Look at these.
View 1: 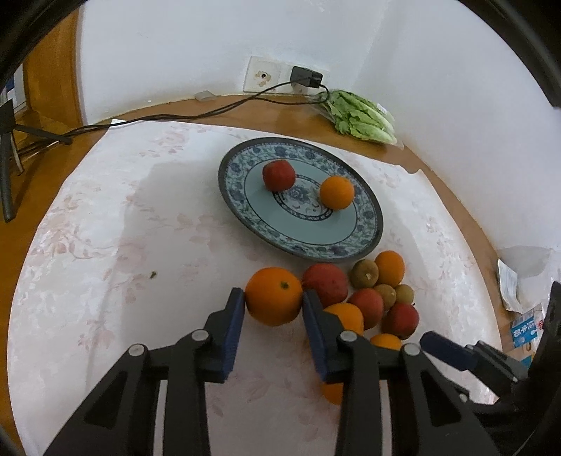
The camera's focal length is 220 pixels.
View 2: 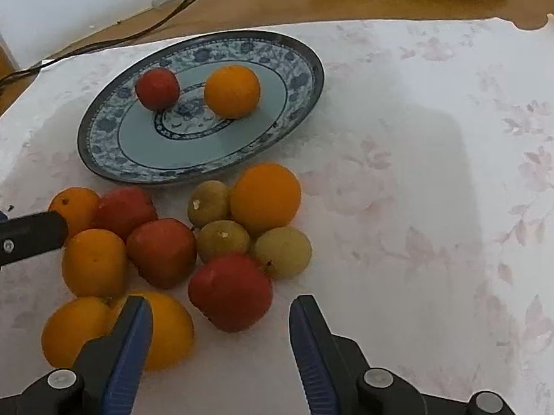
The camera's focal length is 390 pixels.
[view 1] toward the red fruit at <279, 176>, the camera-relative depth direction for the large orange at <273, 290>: farther
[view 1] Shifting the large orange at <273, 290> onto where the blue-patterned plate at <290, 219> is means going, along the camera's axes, 2 cm right, 5 cm up and 8 cm forward.
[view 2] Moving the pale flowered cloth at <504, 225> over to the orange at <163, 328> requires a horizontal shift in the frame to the left.
